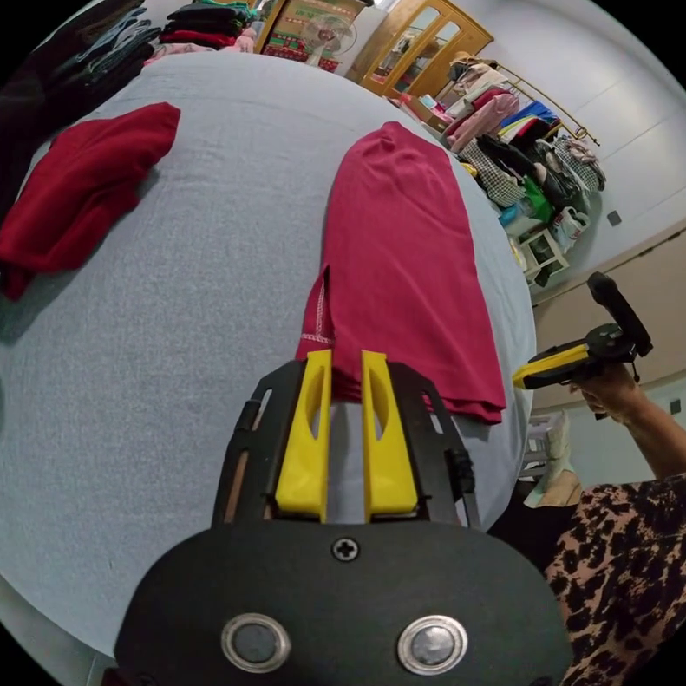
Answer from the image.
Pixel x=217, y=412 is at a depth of fifteen centimetres.
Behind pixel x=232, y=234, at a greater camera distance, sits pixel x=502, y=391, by seven centimetres.
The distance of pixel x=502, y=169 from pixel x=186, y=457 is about one hundred eighty centimetres.
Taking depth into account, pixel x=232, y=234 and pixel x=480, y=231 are forty-nine centimetres apart.
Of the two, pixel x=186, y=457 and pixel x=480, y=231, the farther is pixel x=480, y=231.
